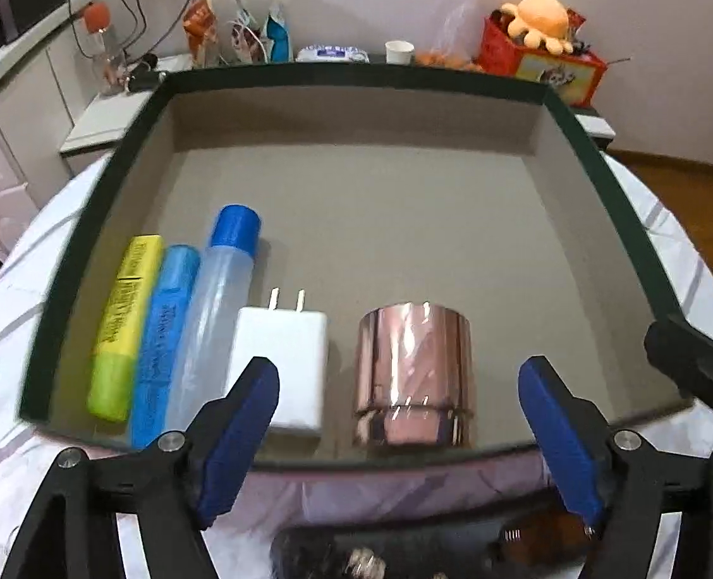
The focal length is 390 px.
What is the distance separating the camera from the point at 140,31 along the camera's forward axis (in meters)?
0.792

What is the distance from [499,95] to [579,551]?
28.2 cm

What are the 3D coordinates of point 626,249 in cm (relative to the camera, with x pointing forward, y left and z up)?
(16.9, -14.2, 1.9)

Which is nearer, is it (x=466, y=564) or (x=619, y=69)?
(x=466, y=564)

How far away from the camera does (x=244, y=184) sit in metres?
0.237

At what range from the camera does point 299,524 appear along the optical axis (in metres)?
0.140

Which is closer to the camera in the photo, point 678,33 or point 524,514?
point 524,514

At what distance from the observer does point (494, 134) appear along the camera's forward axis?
259 mm

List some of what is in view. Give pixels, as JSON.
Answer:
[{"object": "bedspread", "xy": [12, 348]}]

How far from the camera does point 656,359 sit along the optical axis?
10.0cm

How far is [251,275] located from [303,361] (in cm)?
6.9

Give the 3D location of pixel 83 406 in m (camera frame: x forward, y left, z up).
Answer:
(0.142, 0.127, -0.056)

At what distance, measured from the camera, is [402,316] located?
5.44 inches

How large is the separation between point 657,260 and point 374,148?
0.639 feet

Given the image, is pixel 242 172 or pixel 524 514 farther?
pixel 242 172

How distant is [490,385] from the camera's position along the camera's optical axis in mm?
174

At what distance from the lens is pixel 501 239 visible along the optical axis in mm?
221
